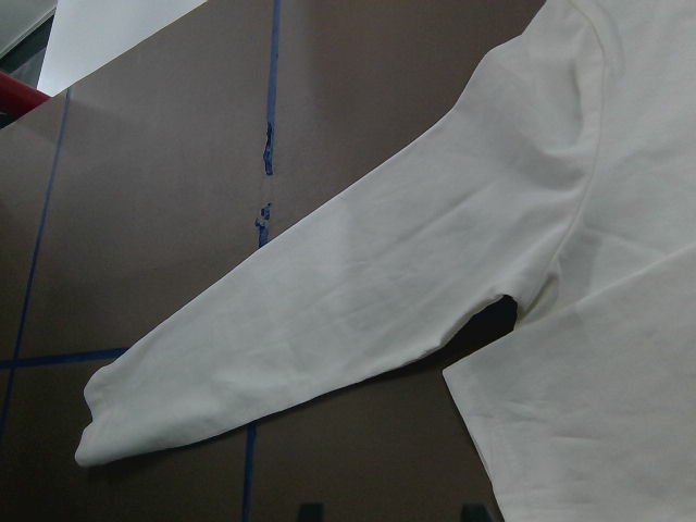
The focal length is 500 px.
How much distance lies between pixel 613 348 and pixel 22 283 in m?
0.689

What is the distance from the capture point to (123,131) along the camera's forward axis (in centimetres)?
61.0

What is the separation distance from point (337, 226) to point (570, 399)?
20.1cm

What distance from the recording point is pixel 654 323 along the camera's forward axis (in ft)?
0.828

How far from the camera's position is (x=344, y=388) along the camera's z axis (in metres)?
0.346

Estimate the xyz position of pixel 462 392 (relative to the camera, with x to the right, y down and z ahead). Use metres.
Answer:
(0.067, 0.078, 0.298)

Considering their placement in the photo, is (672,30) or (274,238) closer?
(672,30)

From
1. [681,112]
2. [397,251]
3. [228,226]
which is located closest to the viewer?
[681,112]

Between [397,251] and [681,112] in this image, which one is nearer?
[681,112]

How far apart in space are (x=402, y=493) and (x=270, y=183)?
0.886 feet

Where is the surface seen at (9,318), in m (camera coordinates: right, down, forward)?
(-0.441, 0.076, 0.650)

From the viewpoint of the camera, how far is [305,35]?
0.469 m

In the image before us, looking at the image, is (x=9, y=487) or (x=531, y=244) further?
(x=9, y=487)

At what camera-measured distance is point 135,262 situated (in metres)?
0.525

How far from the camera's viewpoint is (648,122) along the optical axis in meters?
0.282

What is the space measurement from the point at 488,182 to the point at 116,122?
1.638ft

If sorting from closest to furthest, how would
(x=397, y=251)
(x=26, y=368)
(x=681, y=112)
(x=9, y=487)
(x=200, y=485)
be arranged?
(x=681, y=112) < (x=397, y=251) < (x=200, y=485) < (x=9, y=487) < (x=26, y=368)

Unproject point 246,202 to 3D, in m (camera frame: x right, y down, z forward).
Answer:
(-0.093, -0.051, 0.453)

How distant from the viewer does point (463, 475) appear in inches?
11.30

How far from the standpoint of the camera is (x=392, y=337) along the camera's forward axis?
0.335 meters

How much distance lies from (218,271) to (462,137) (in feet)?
0.791

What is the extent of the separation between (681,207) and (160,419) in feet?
1.345

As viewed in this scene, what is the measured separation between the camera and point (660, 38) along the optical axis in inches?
11.42
